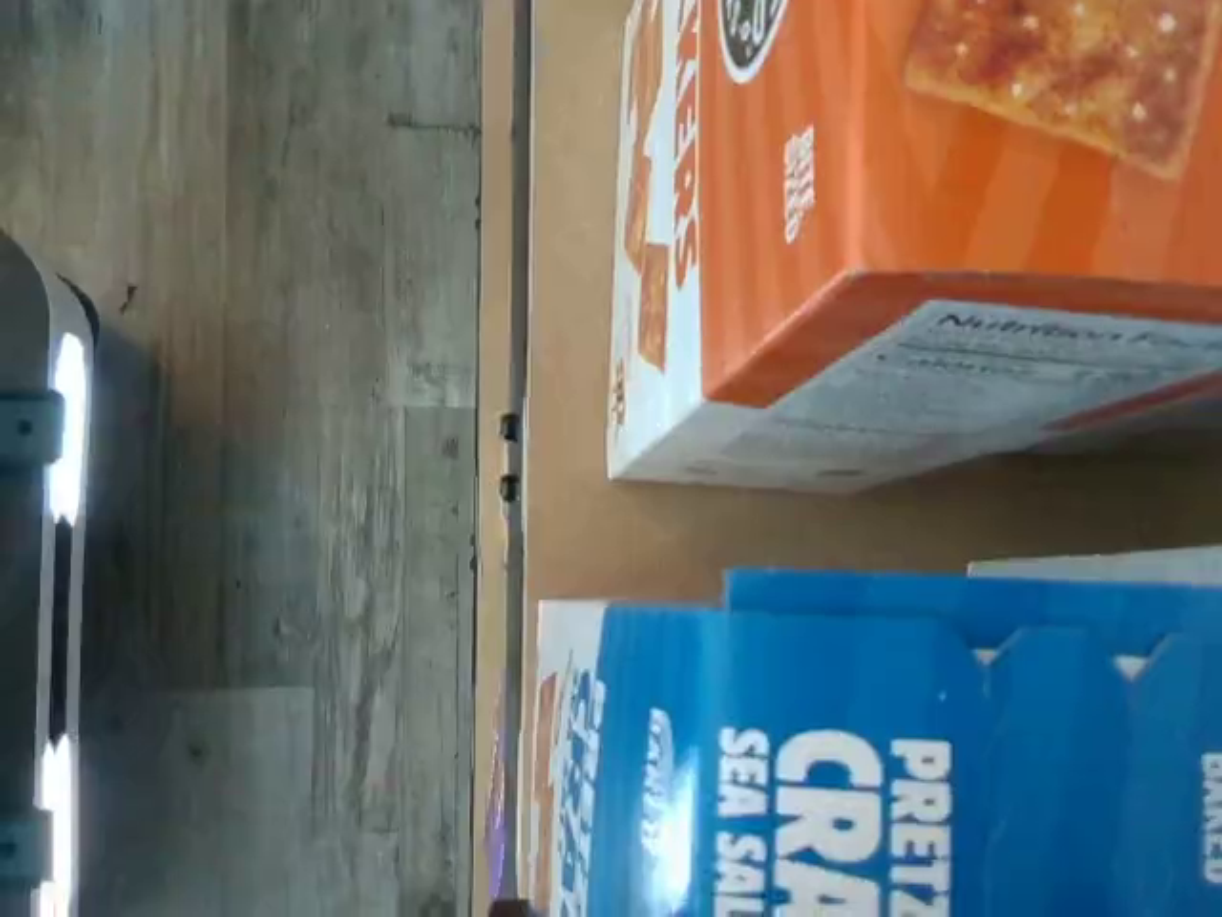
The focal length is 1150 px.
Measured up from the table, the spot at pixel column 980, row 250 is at 8 in.
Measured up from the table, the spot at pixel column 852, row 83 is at 8 in.
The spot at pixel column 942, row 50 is 8 in above the table.
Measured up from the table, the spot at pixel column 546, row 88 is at 0 in.
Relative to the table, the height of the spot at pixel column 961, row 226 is 8 in.
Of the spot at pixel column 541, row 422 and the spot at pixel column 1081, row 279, the spot at pixel column 541, row 422 is lower.
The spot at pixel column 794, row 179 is 7 in above the table.
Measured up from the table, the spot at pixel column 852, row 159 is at 8 in.
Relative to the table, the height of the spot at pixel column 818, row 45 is 8 in.
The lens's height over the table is 13 in.
